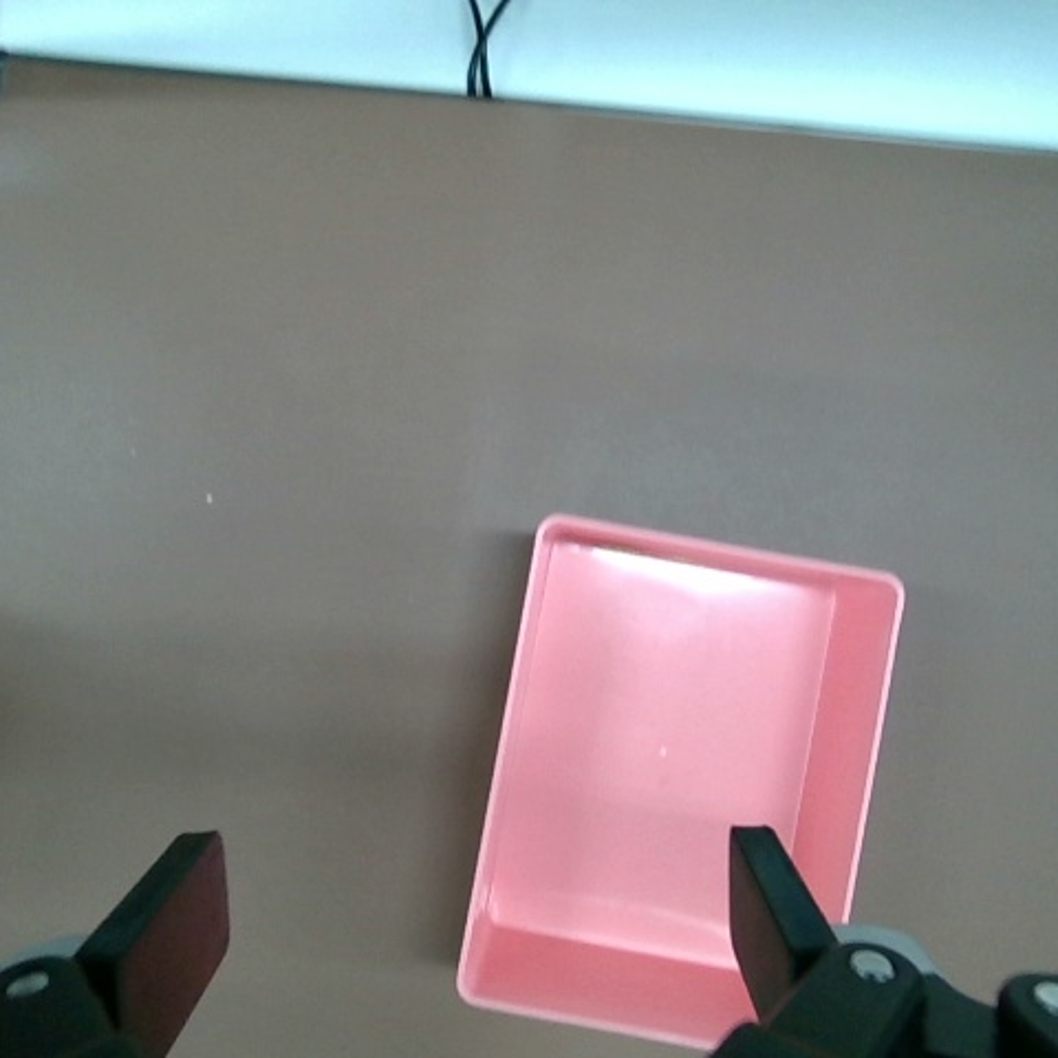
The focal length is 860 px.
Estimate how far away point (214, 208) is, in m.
0.66
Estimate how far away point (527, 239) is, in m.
0.66
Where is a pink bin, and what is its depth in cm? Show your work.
Location: (717, 554)
Edges: (497, 758), (864, 823)
Size in pixels = √((864 − 497)² + (823 − 758)²) = 373 px
Real size ≈ 25.5 cm
Distance = focal length × real size / size in pixels = 860 × 25.5 / 373 = 58.8 cm
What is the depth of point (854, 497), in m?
0.65
